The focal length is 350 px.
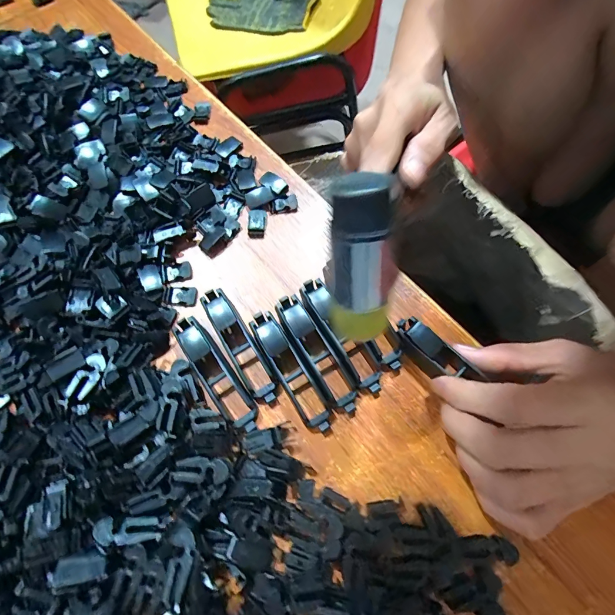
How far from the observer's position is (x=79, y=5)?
334 mm

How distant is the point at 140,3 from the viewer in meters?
1.408

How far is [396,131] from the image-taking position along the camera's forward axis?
7.35 inches

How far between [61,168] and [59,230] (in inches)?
2.04

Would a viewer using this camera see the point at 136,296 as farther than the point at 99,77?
No

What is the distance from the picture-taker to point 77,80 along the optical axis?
0.907 feet

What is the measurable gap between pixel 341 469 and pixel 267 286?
0.118 meters

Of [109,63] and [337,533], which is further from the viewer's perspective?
[109,63]

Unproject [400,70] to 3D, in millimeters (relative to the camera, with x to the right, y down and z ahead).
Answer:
(69, -177, 265)

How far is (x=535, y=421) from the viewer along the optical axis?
0.505ft

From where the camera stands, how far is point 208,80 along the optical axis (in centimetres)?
58.0

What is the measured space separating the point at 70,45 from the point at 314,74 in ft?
1.630

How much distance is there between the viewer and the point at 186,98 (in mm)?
286

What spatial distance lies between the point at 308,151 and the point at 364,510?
747mm

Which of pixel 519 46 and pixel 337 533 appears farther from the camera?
pixel 519 46

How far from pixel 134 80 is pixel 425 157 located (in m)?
0.252

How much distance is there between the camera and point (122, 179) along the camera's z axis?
24.9 cm

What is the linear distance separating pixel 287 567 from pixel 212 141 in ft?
0.918

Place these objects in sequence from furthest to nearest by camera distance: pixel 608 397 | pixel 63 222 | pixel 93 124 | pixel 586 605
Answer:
pixel 93 124 → pixel 63 222 → pixel 586 605 → pixel 608 397

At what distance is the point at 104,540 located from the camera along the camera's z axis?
6.23 inches

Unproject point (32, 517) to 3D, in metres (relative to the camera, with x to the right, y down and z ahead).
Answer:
(-0.133, 0.101, 0.171)

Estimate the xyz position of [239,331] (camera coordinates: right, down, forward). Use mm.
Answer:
(-42, 15, 218)

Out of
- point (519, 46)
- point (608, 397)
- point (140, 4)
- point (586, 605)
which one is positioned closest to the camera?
point (608, 397)
